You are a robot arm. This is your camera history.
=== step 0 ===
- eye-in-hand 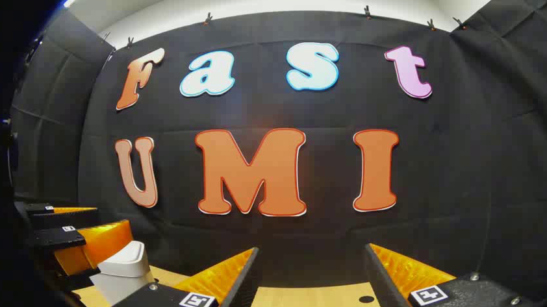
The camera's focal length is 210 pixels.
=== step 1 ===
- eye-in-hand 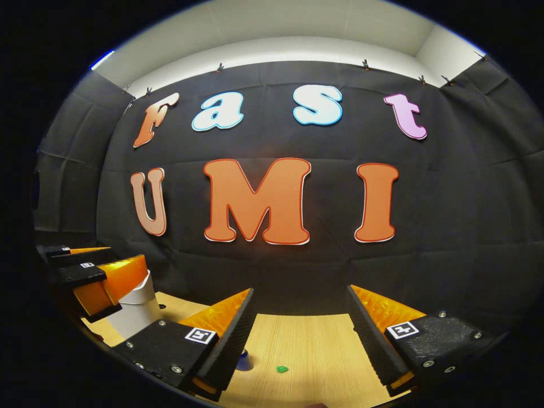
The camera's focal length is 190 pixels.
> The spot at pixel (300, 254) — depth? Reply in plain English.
Looking through the camera, the spot at pixel (300, 254) is about 21.8 in away.
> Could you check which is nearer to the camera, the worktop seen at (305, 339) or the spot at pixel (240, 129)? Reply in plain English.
Depth-wise, of the worktop seen at (305, 339) and the spot at pixel (240, 129), the nearer is the worktop seen at (305, 339).
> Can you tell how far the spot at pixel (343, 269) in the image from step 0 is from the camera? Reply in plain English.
The estimated depth of the spot at pixel (343, 269) in the image from step 0 from the camera is 23.6 in.
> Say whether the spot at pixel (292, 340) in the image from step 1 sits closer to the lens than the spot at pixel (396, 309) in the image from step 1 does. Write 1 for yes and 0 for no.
0
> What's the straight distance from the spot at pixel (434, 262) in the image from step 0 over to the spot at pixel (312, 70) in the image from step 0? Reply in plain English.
Between the spot at pixel (434, 262) in the image from step 0 and the spot at pixel (312, 70) in the image from step 0, the distance is 38.8 in.
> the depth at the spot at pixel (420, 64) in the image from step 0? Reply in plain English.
The image puts the spot at pixel (420, 64) in the image from step 0 at a depth of 24.7 in.
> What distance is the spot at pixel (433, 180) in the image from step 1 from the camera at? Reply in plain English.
The depth at the spot at pixel (433, 180) in the image from step 1 is 19.3 in.
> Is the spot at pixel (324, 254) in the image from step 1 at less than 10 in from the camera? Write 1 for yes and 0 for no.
0
